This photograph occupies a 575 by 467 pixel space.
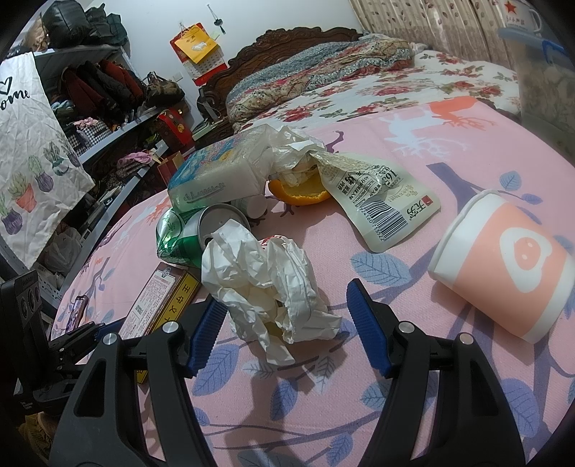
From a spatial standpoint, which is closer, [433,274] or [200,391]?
[433,274]

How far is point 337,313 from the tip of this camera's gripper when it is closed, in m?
0.035

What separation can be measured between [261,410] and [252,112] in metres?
1.362

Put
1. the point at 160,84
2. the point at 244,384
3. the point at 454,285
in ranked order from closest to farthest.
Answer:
the point at 454,285
the point at 244,384
the point at 160,84

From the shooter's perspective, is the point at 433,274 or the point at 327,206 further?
the point at 327,206

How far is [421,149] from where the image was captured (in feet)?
0.735

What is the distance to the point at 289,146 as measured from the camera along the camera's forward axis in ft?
0.636

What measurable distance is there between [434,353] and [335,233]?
0.427 ft

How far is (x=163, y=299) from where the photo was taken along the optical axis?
17.0 centimetres

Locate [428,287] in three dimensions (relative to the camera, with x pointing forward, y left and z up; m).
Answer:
(0.116, -0.089, -0.035)

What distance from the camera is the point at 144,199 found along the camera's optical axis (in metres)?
1.447

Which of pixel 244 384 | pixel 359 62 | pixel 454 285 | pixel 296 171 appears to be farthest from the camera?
pixel 359 62

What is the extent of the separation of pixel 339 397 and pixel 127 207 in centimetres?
155.5

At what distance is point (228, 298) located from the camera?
10.1 centimetres

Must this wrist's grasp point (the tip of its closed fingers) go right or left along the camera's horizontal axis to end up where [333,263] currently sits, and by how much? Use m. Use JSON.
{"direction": "right", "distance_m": 0.034}

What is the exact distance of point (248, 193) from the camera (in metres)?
0.163

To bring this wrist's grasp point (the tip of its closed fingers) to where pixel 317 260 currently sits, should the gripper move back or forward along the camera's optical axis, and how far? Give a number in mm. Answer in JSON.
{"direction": "forward", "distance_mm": 40}

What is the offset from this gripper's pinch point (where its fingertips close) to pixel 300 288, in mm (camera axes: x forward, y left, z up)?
(-31, -5, 11)

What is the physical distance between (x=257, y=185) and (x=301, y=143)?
73 millimetres

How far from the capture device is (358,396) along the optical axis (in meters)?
0.090

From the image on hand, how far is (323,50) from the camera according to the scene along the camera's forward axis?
143.7 cm

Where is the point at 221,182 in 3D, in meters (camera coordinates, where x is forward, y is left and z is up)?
(0.162, 0.050, 0.038)

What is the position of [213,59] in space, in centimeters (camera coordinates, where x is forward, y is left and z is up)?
(162.3, 72.6, 171.2)

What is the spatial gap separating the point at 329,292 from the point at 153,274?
18.3cm

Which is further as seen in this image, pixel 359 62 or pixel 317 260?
pixel 359 62

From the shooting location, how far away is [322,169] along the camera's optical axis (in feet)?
0.615
